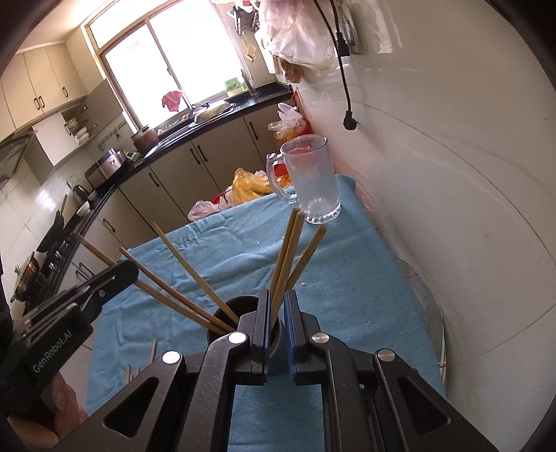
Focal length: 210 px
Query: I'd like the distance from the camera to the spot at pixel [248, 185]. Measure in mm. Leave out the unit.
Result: 789
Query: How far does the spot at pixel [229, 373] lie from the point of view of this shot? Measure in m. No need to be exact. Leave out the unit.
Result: 0.06
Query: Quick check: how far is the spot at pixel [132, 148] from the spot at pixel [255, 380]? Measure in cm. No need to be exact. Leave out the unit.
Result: 221
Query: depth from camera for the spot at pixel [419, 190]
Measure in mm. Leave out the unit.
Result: 324
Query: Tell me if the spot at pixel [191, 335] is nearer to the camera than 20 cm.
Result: No.
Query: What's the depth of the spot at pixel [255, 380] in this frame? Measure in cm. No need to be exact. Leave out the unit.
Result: 7
